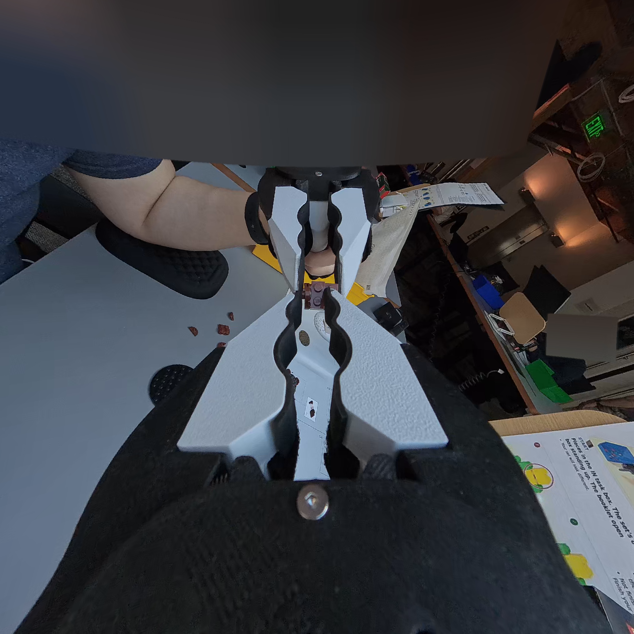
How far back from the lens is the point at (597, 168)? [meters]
4.528 meters from the camera.
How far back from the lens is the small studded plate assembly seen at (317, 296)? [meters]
0.152 meters from the camera.
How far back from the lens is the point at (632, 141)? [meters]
4.126 meters from the camera.
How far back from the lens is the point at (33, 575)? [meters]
0.201 meters from the camera.
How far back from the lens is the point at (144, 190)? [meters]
0.324 meters from the camera.
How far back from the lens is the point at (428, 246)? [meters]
3.272 meters from the camera.
